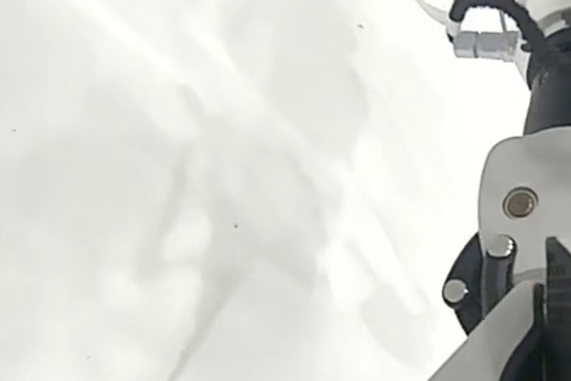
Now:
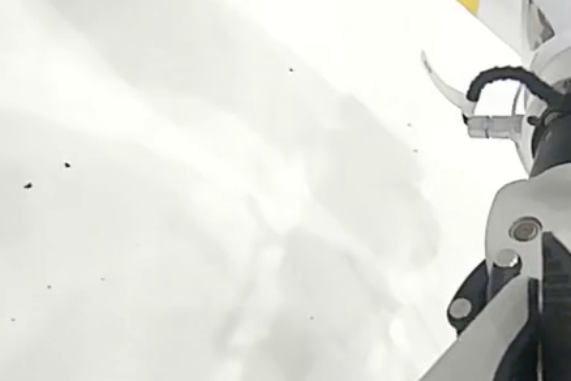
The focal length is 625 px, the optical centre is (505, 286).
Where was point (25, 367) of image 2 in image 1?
out of view
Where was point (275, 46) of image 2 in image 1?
out of view
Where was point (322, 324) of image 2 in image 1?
[255, 223]
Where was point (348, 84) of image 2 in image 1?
out of view
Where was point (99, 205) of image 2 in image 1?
out of view
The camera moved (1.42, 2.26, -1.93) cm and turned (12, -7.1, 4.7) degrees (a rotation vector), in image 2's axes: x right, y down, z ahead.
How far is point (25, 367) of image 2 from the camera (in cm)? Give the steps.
Same point in image 1: out of view, so can't triangulate
Estimated depth ≈ 23.7 cm
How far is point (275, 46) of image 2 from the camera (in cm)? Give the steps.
Same point in image 1: out of view, so can't triangulate
Estimated depth ≈ 41.1 cm
